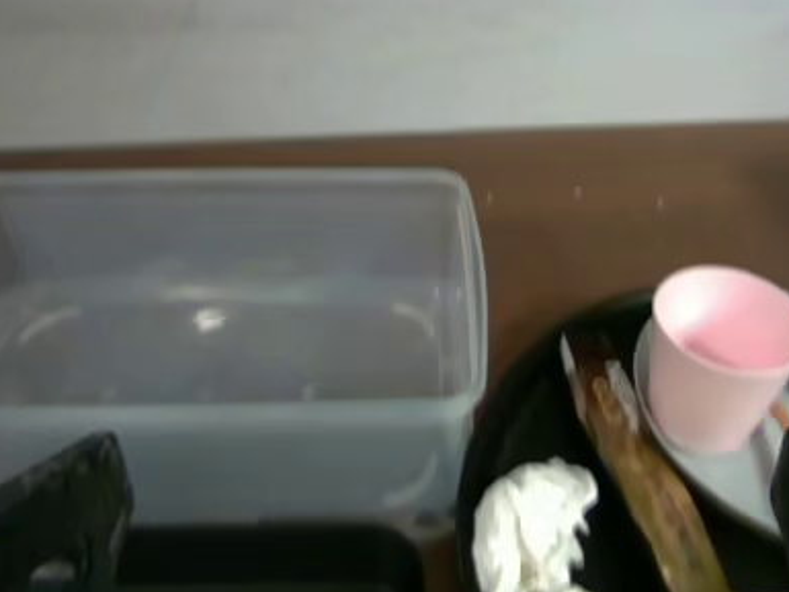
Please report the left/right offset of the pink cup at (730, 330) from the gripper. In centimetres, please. 15.3cm to the right
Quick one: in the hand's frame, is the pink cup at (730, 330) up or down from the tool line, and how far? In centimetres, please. 14.0cm down
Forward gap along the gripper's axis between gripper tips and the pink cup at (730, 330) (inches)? Roughly 9.3in
